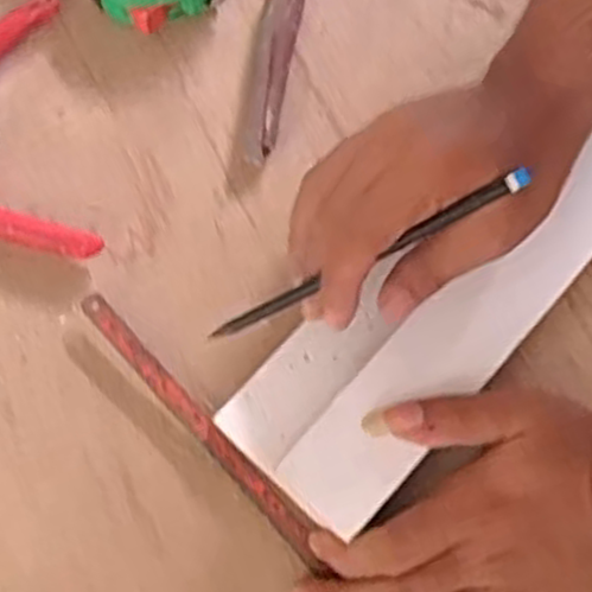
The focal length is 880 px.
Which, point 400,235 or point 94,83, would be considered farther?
point 94,83

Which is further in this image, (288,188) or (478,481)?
(288,188)

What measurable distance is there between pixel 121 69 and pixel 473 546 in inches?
12.21

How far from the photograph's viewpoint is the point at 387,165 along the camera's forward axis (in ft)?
1.284

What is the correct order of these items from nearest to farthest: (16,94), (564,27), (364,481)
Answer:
(564,27), (364,481), (16,94)

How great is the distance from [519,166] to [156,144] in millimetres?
202

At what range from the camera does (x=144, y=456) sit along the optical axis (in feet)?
1.433

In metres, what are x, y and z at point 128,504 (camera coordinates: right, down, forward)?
(-0.082, 0.101, 0.431)

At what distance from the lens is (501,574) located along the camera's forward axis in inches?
16.25

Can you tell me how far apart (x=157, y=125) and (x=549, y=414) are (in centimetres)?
25.4

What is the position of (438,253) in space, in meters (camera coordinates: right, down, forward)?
(0.064, -0.020, 0.404)

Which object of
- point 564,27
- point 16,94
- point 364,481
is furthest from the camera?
point 16,94

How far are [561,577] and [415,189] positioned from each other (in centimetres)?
18.8

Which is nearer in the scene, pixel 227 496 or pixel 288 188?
pixel 227 496

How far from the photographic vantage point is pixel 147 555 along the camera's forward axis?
0.425 metres

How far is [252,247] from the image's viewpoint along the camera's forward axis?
474 mm

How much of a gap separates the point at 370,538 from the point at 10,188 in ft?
0.838

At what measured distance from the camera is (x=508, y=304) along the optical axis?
1.443 feet

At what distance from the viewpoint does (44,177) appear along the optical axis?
0.468m

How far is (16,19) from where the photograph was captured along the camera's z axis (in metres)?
0.472

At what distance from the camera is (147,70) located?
49.3cm

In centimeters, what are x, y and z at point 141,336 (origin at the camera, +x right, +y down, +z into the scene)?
(-7.8, 2.0, 44.5)

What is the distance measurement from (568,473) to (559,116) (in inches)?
6.25
